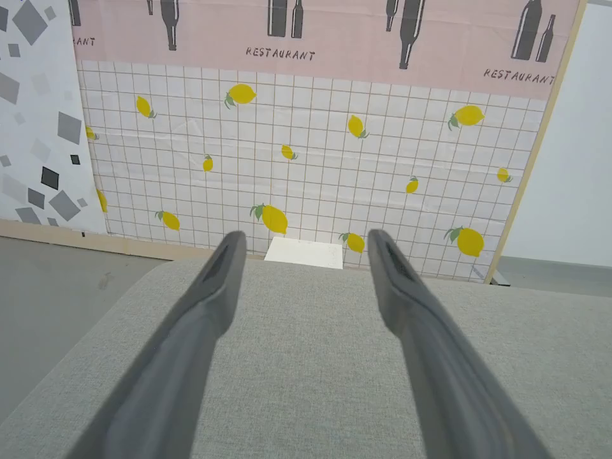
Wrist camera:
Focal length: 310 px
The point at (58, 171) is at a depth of 89.4 centimetres.
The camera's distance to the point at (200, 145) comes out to 83.5 centimetres.
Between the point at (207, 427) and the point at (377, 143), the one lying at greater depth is the point at (377, 143).
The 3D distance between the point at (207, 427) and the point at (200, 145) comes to 74.5 centimetres.
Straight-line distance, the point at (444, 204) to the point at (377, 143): 24.9 centimetres.
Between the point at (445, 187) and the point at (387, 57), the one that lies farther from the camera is the point at (445, 187).
